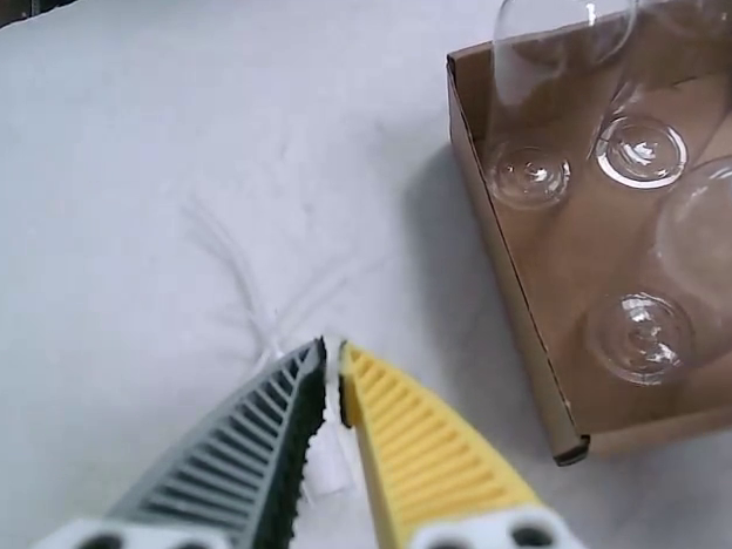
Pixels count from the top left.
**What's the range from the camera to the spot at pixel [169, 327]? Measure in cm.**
24.5 cm

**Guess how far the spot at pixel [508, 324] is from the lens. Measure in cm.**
22.0 cm

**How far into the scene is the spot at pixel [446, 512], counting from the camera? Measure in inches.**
3.4 in

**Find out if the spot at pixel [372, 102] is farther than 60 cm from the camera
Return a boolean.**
false

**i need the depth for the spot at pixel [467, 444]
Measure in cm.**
10.1 cm

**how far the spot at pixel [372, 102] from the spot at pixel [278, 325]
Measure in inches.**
5.2 in

